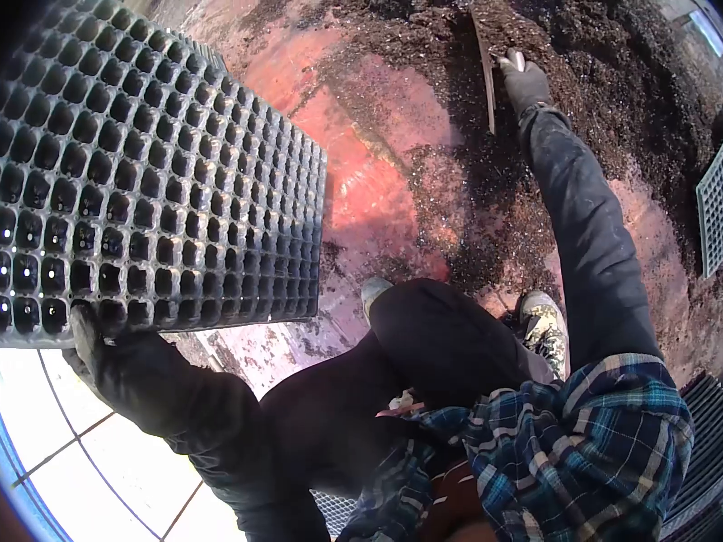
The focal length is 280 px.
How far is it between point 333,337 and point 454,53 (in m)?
0.693

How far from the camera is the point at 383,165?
0.532m

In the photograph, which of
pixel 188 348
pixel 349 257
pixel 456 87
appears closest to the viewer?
pixel 456 87

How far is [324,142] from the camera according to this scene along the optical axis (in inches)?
22.59

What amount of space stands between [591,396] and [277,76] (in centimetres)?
82.5

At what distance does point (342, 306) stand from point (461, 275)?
0.924 ft

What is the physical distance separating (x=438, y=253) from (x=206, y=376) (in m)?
0.464

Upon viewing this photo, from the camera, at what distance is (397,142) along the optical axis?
507 millimetres

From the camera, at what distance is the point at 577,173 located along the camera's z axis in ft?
0.659

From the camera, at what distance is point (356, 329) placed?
65.1cm

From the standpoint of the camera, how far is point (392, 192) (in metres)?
0.538

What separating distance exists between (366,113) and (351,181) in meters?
0.152

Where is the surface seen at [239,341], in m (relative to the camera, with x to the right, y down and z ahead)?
(-0.401, 0.228, 0.829)

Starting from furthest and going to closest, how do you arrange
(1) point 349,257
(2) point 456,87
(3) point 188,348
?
(3) point 188,348
(1) point 349,257
(2) point 456,87

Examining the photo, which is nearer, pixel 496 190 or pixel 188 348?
pixel 496 190

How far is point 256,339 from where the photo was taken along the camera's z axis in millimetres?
792

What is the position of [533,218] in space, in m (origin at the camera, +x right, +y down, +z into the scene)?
(0.318, -0.100, 0.439)

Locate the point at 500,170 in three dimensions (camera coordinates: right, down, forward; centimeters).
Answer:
(24.3, -17.9, 42.6)

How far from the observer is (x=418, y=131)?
1.595 ft

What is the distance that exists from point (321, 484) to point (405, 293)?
28.8 centimetres

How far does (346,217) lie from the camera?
589 millimetres

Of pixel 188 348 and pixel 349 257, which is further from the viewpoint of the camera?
pixel 188 348

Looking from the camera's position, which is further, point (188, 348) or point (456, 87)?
point (188, 348)
